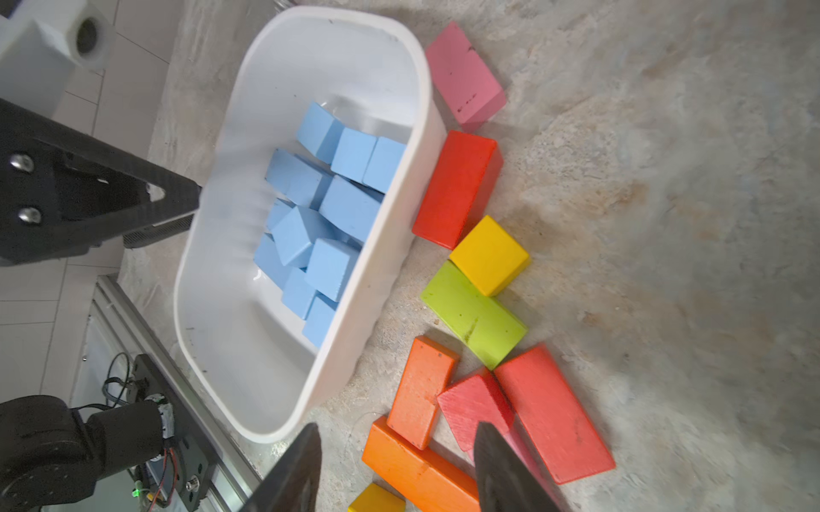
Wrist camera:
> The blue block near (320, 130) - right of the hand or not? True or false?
false
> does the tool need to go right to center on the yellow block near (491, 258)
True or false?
true
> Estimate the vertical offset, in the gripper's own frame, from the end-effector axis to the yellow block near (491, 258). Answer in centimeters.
up: 2.5
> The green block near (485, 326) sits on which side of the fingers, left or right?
right
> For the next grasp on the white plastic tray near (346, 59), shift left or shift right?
left
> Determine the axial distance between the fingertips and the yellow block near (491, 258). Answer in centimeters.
7.8
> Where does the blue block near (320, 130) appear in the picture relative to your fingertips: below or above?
above
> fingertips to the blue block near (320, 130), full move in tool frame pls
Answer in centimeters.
left: 5.9; up: 8.0; forward: 17.0
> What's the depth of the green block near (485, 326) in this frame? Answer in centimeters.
16.8
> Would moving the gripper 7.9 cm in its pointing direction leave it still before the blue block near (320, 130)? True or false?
true
